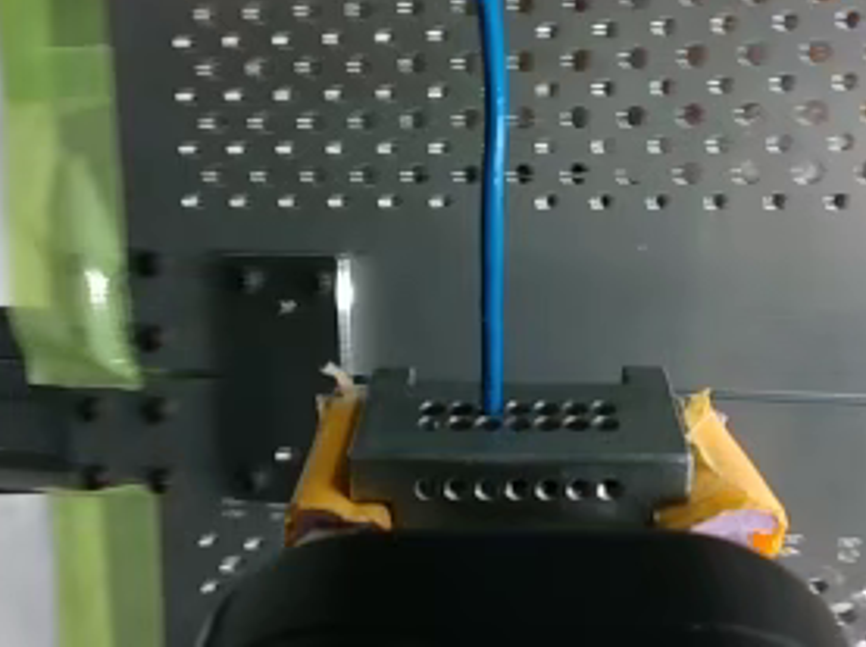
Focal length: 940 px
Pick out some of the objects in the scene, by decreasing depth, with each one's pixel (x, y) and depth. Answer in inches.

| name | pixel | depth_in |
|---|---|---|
| green masking tape | [107, 539] | 15.8 |
| black metal bracket | [276, 329] | 14.5 |

